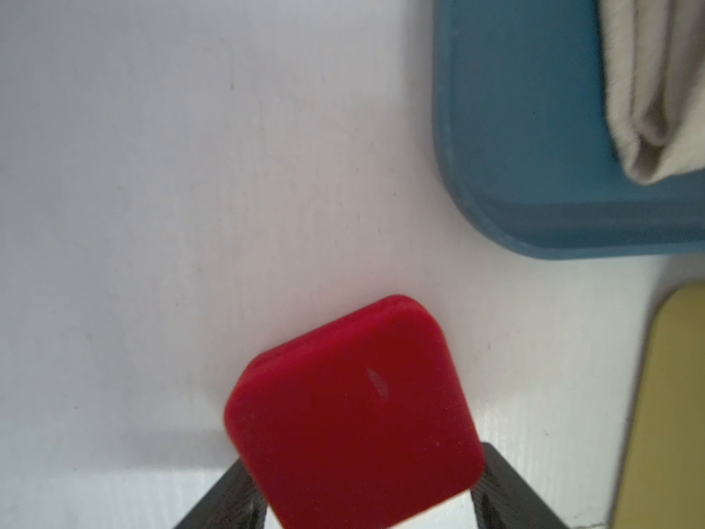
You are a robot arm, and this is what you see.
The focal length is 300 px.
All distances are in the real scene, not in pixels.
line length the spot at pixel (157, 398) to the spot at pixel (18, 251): 52 mm
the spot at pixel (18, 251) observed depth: 79 mm
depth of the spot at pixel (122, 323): 85 mm
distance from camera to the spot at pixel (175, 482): 94 mm
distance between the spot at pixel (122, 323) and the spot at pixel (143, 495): 56 mm
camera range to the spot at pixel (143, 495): 94 mm
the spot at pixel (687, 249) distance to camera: 91 mm
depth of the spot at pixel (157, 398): 90 mm
